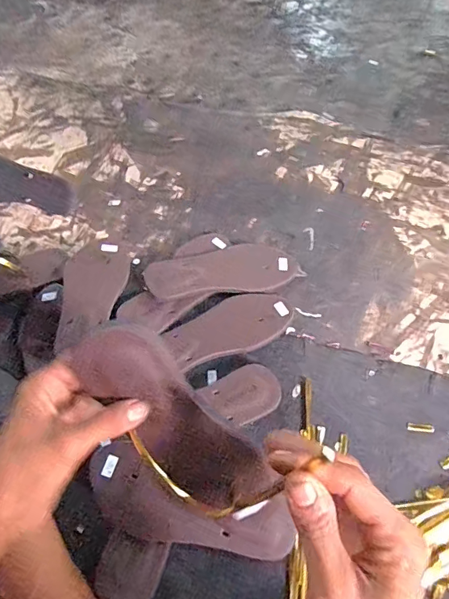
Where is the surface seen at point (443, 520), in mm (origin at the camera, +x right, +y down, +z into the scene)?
(261, 264, 536)

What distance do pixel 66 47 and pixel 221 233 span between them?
28.58 inches

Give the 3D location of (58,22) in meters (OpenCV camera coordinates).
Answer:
(-0.433, -0.724, 1.174)

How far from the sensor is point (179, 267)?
2.384 ft

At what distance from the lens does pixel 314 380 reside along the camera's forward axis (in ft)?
2.10

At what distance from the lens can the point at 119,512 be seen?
0.53 meters

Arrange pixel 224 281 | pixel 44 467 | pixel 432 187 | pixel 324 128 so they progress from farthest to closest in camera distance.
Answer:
pixel 324 128, pixel 432 187, pixel 224 281, pixel 44 467

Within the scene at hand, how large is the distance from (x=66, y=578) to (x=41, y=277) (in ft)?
1.42

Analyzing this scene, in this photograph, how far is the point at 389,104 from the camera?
97.8 centimetres

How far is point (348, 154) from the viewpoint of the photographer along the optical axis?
0.90m

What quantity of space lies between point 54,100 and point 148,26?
0.35 m

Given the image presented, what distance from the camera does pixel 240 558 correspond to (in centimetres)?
51.9

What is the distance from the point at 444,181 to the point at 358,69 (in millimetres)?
391

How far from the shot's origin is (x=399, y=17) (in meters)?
1.17

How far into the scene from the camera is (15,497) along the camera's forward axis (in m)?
0.31

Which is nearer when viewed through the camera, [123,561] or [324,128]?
[123,561]

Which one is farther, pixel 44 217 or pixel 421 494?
pixel 44 217

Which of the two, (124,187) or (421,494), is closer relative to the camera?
(421,494)

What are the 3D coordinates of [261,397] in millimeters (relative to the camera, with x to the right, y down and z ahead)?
(50, 131, 602)

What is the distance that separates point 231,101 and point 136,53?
0.969 ft

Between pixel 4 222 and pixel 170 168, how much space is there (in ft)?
1.08

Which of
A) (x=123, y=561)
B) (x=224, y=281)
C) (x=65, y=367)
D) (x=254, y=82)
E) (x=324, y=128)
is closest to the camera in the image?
(x=65, y=367)

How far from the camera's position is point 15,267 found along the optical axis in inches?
28.28
